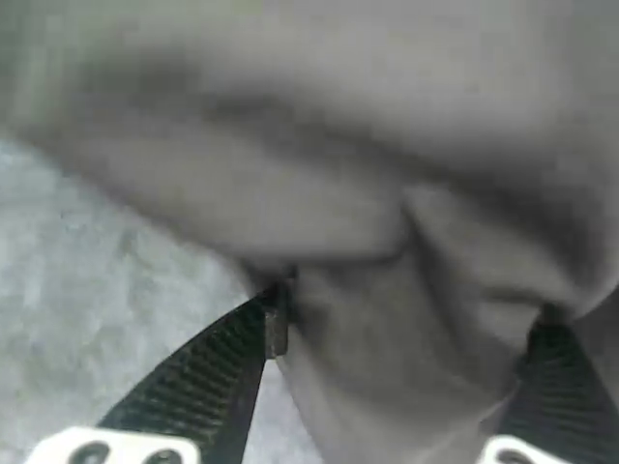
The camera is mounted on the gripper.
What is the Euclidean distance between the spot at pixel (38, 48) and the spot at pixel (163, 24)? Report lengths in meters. 0.028 meters
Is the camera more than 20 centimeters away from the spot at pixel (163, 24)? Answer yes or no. no
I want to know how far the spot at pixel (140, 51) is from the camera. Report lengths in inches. 3.8 inches
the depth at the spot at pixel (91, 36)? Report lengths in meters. 0.095 meters
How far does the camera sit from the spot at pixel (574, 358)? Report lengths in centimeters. 9.5 centimeters
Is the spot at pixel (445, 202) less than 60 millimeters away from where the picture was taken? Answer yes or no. no
